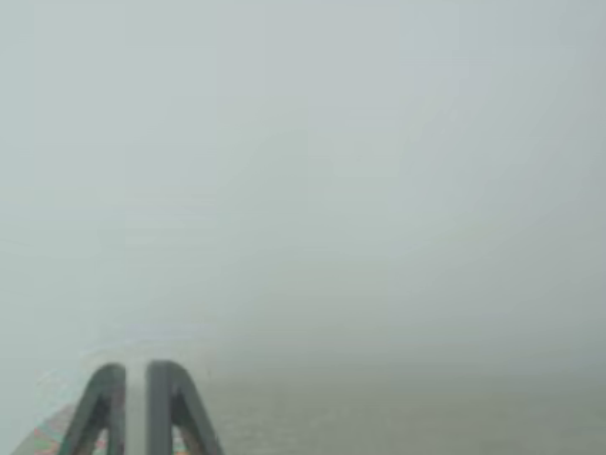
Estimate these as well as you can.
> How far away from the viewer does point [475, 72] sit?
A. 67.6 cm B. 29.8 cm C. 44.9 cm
C. 44.9 cm
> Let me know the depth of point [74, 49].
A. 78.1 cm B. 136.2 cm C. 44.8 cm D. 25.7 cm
C. 44.8 cm
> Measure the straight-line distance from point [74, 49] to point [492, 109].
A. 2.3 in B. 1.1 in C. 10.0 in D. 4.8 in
C. 10.0 in
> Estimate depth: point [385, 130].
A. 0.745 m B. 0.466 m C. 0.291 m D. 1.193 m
B. 0.466 m
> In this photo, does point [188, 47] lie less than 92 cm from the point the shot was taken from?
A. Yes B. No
A. Yes
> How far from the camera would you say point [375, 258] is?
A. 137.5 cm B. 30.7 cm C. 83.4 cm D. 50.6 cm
D. 50.6 cm
